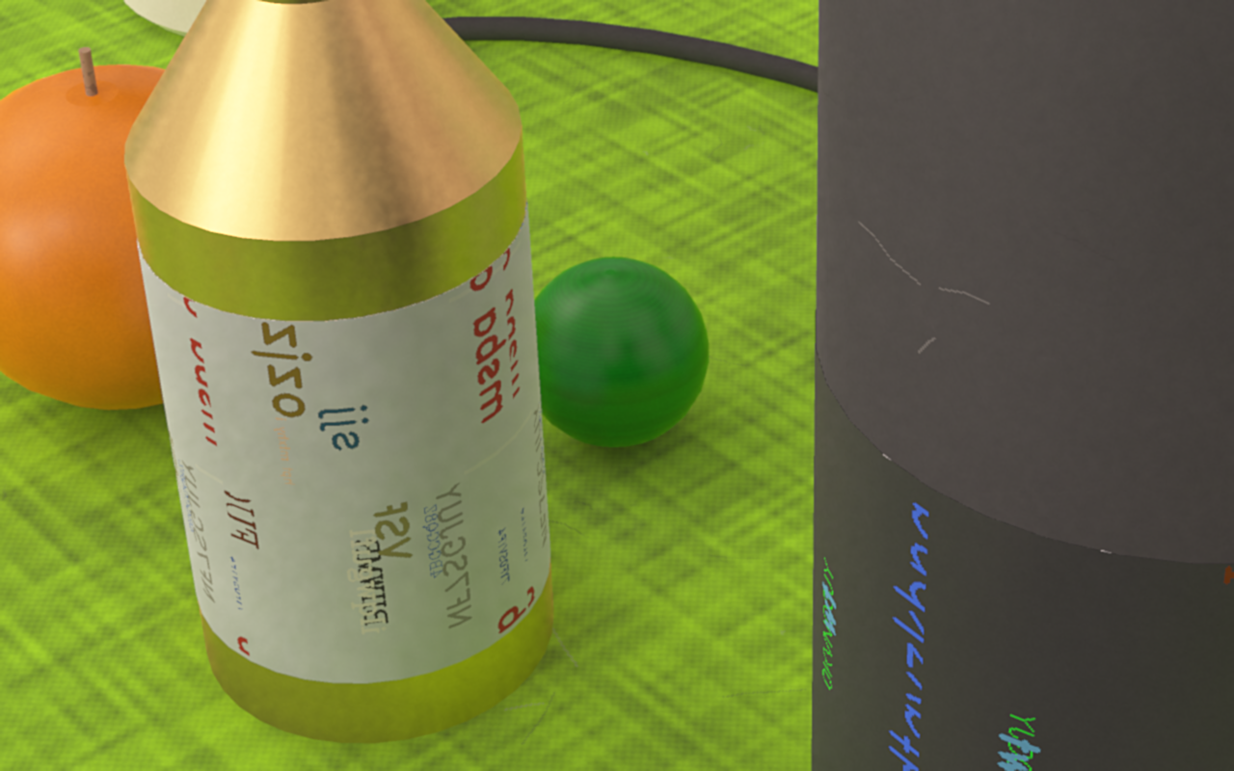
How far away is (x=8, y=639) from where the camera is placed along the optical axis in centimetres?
51.8

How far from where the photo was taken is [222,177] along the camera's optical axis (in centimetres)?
42.9

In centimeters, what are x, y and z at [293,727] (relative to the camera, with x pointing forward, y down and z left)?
(49.2, 6.3, 6.0)

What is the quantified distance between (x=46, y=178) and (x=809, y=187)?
0.638 feet

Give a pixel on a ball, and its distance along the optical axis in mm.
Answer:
[618,351], 535 mm

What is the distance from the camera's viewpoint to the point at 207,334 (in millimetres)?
444

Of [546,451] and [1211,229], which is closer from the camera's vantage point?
[1211,229]

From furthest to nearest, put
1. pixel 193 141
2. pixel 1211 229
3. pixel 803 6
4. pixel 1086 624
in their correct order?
pixel 803 6
pixel 193 141
pixel 1086 624
pixel 1211 229

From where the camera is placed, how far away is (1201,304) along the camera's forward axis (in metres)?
0.265

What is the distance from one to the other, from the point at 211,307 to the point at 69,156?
0.112m

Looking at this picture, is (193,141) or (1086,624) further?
(193,141)

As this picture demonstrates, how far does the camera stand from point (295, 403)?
1.462 feet

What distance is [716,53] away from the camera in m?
0.690

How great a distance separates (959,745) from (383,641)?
0.600 ft

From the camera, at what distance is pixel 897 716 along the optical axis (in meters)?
0.320

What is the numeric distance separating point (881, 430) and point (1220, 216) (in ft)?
0.180

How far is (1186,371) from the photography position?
27.0 cm

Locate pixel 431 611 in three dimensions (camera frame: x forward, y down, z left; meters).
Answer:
(0.476, 0.040, 0.033)
